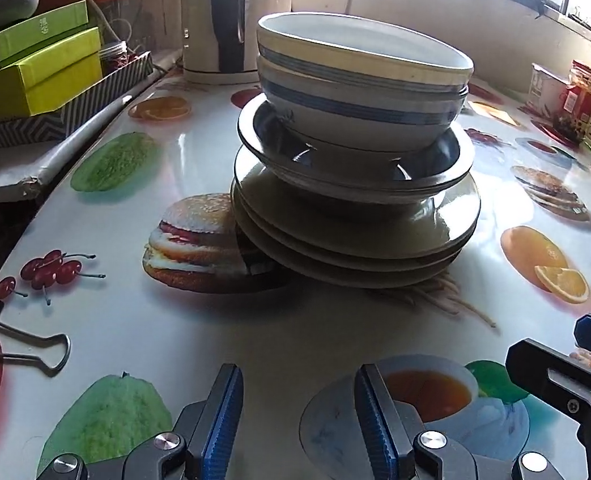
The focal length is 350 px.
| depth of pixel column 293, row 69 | 0.134 m |
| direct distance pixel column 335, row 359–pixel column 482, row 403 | 0.073 m |
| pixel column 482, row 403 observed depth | 0.130 m |
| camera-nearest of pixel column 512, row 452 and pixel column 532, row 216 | pixel column 512, row 452 |
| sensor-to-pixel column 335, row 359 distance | 0.146 m |
